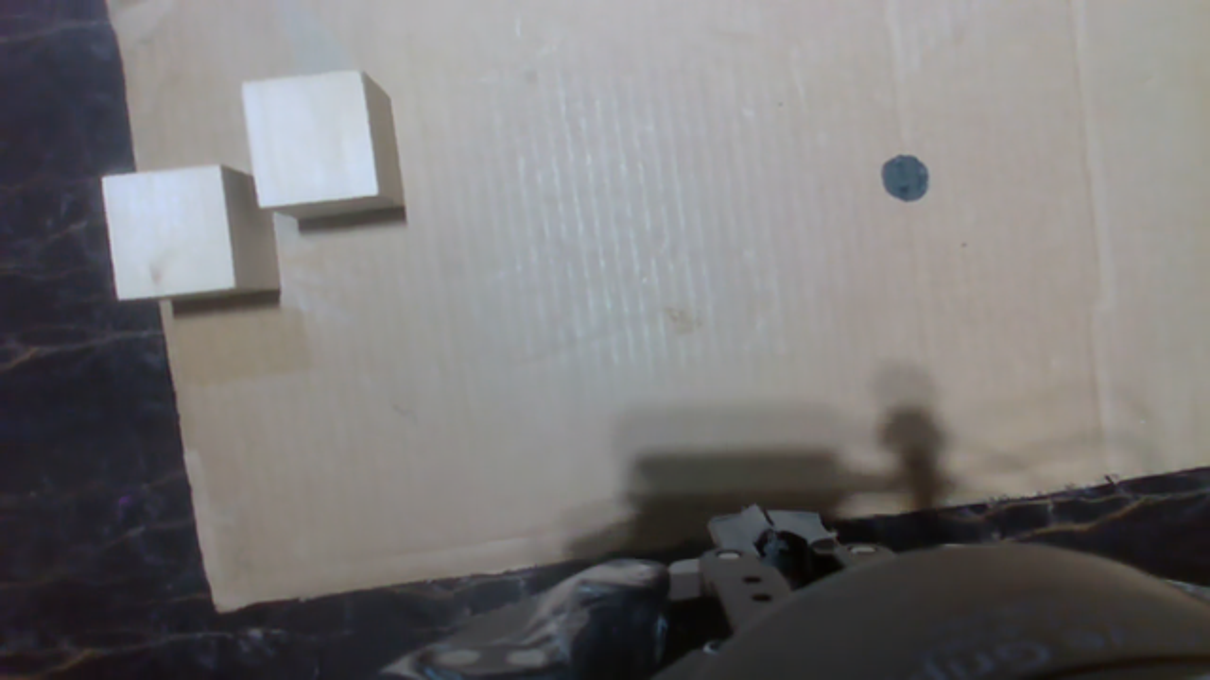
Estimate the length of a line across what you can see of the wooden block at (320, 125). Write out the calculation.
Real size ≈ 5.5 cm
Edges: (315, 76), (331, 213)
Size in pixels = √((331 - 315)² + (213 - 76)²) = 138 px
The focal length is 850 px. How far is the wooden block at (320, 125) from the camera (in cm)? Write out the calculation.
Depth = focal length · real size / size in pixels = 850 · 5.5 / 138 = 33.9 cm
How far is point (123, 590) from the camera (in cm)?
41.1
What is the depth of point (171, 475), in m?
0.408
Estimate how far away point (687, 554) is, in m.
0.408
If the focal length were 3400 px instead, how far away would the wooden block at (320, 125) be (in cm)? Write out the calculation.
Depth = focal length · real size / size in pixels = 3400 · 5.5 / 138 = 135.5 cm
